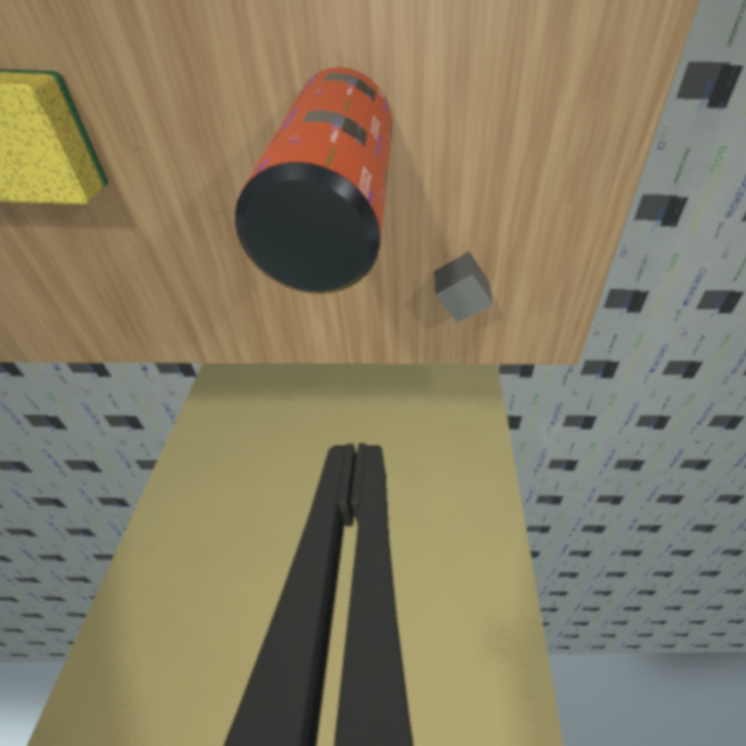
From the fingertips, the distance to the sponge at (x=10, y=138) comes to 0.274 m.
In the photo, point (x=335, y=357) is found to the left of the gripper.
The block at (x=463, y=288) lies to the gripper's right.
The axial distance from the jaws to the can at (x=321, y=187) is 0.088 m.
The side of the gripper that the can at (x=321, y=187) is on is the left.
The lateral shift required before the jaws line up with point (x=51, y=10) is 0.165 m left.
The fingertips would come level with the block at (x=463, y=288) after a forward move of 0.191 m.
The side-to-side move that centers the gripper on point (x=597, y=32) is 0.104 m right.
